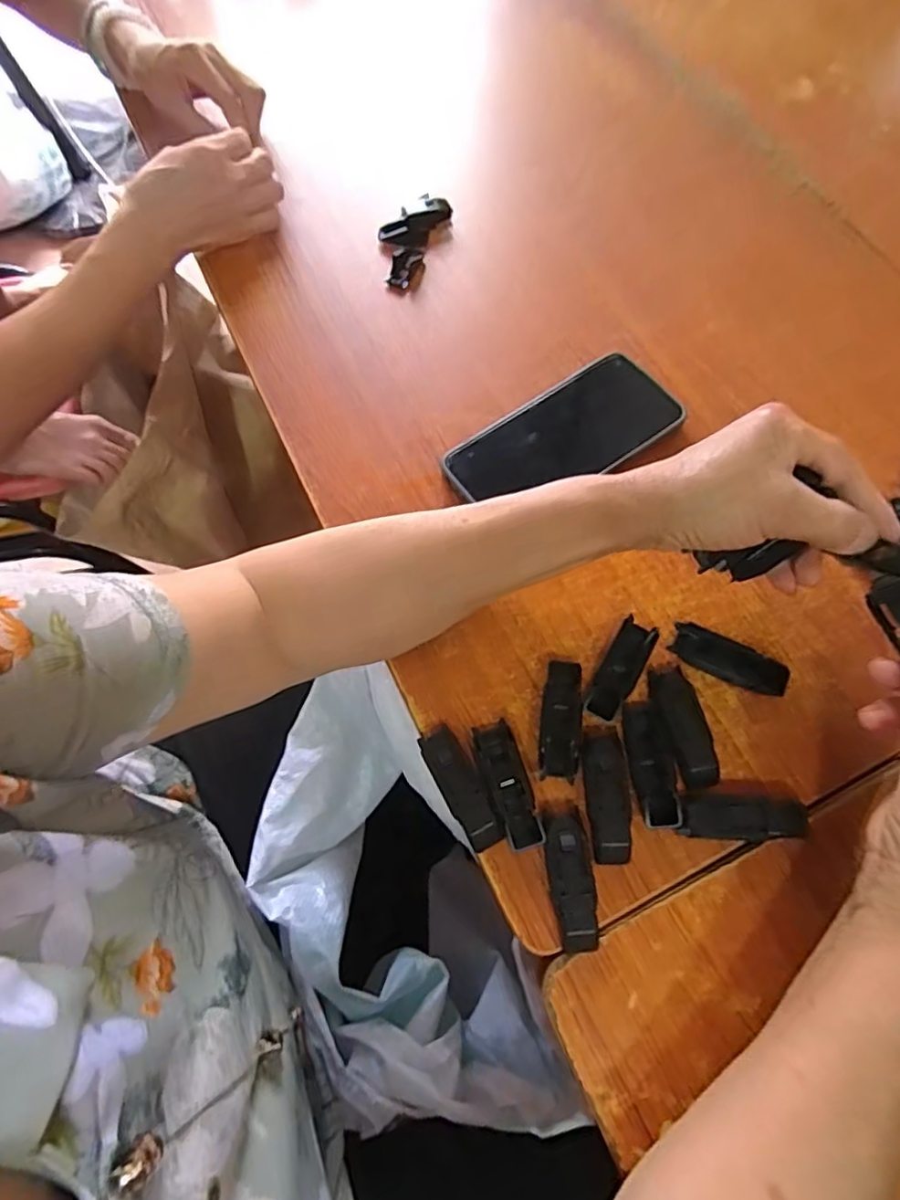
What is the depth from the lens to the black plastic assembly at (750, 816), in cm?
32.0
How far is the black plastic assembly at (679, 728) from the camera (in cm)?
34.2
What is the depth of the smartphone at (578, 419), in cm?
41.7
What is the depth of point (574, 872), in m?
0.304
